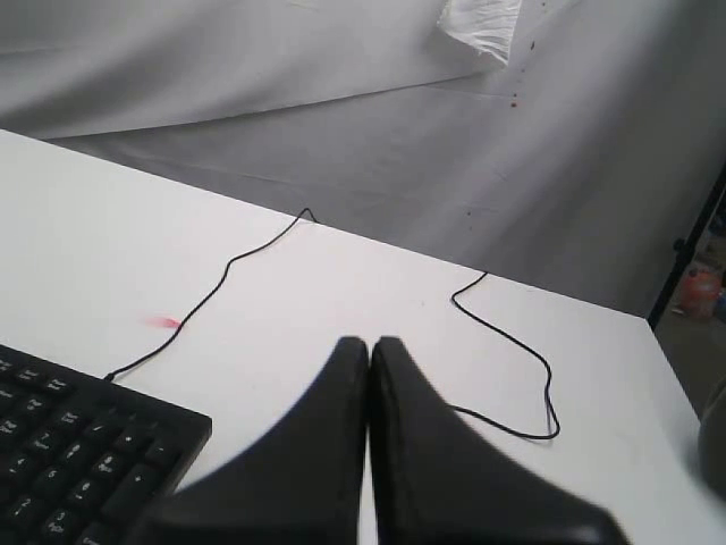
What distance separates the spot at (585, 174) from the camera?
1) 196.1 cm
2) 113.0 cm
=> 2
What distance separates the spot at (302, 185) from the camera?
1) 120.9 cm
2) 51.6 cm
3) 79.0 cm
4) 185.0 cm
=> 1
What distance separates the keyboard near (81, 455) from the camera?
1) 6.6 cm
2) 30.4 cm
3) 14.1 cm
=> 2
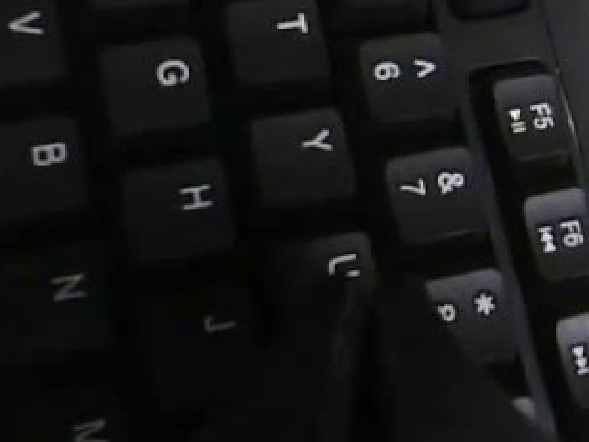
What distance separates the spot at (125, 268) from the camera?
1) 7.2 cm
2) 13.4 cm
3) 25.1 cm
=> 2
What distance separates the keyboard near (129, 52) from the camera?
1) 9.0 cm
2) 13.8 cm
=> 2
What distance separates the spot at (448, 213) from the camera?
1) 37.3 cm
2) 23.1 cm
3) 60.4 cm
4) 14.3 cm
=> 4
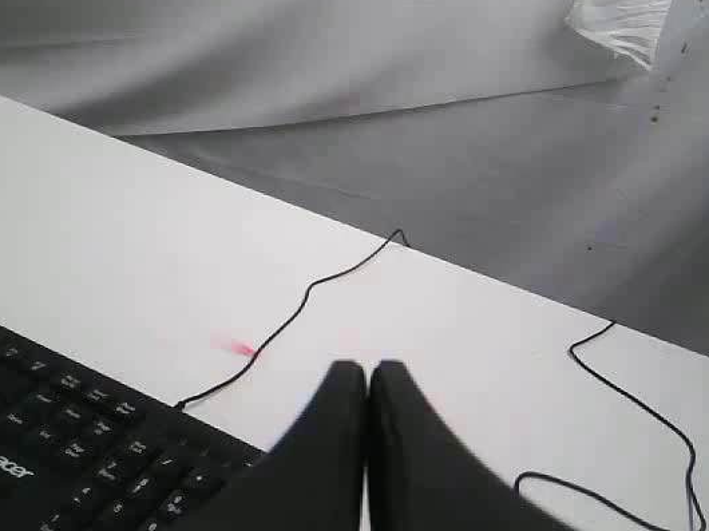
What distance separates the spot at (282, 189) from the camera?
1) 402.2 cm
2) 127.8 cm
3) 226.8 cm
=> 2
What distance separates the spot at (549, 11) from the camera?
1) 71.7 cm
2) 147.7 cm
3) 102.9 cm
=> 3
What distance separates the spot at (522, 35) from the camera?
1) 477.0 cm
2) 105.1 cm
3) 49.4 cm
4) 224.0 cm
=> 2
